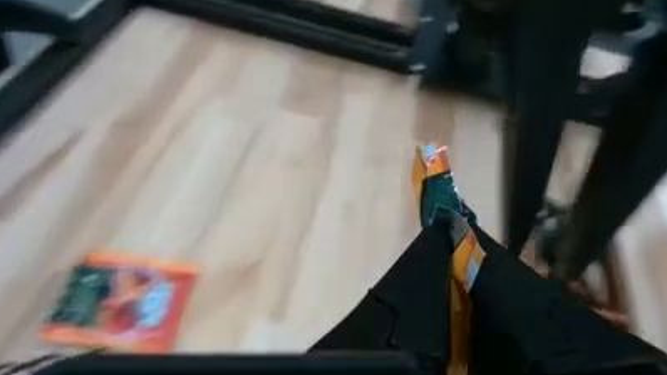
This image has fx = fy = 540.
Q1. How far away does the spot at pixel 98,87 sit from the point where this was shot? Give it in cm.
A1. The depth is 51 cm.

Q2. What depth does the camera see the black frame rail at 284,10 at? Give it in cm.
A2. Maybe 63 cm.

Q3. does the spot at pixel 602,345 sit closer to the lens than the spot at pixel 250,322 does
(Y/N)
A3. Y.

Q4. Nearer to camera: the spot at pixel 213,213, or the spot at pixel 362,107?
A4. That's the spot at pixel 213,213.

